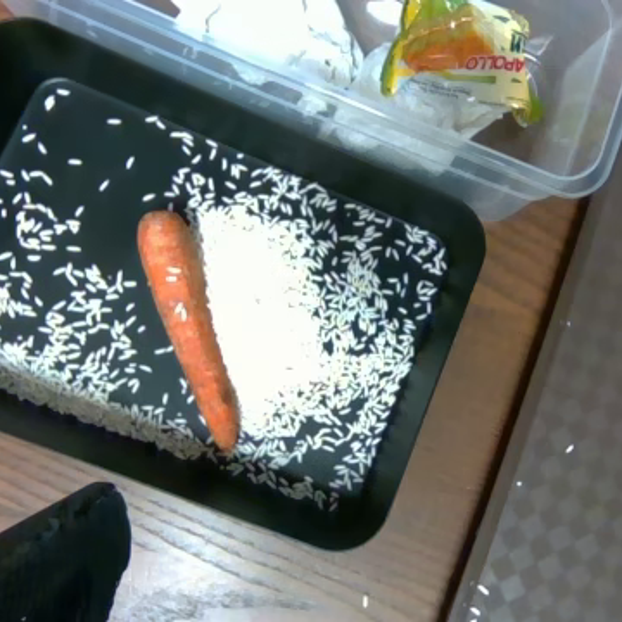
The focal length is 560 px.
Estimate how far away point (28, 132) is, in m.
0.305
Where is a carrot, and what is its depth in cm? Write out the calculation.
Position in the image: (170, 265)
Endpoints: (159, 212), (217, 445)
Size in pixels = √((217 − 159)² + (445 − 212)²) = 240 px
Real size ≈ 12.3 cm
Distance = focal length × real size ÷ size in pixels = 560 × 12.3 ÷ 240 = 28.7 cm
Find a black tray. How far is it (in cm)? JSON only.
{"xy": [25, 52], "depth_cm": 28.7}
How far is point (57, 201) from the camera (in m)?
0.303
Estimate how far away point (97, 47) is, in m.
0.281
